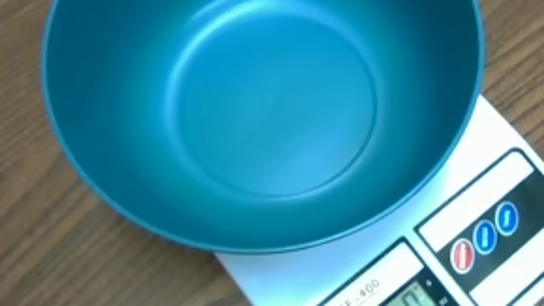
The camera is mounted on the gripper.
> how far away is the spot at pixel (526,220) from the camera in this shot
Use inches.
11.0in
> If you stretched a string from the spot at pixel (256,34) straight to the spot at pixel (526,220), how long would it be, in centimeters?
16.0cm
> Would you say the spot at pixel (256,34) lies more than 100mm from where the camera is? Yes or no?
Yes
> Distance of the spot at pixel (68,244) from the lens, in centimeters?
31.9cm
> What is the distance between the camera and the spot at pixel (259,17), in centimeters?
30.8cm
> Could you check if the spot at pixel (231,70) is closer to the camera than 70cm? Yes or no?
Yes
